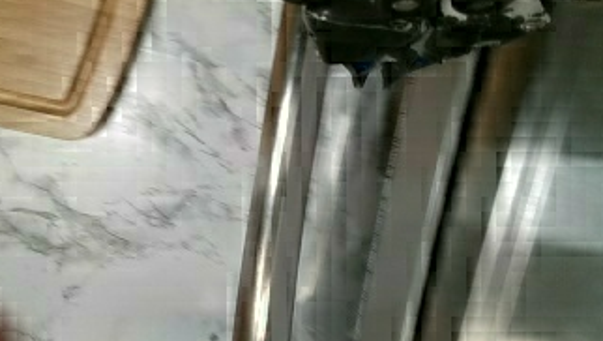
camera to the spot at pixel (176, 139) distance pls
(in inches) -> Its depth is about 15.2 inches.
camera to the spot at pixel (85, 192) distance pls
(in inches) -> Its depth is about 15.1 inches.
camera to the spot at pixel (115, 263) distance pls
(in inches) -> Its depth is about 15.5 inches.
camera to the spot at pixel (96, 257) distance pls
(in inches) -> Its depth is about 15.4 inches.
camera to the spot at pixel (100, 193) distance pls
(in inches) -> Its depth is about 15.2 inches.
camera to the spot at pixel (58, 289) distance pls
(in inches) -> Its depth is about 15.4 inches.
